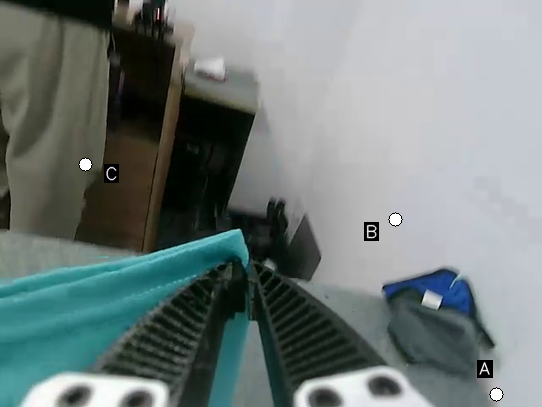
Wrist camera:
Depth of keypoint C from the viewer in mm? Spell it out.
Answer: Nine hundred one millimetres.
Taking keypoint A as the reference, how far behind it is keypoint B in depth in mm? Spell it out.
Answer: Three hundred sixty-four millimetres.
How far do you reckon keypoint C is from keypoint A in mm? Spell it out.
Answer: Nine hundred twenty-four millimetres.
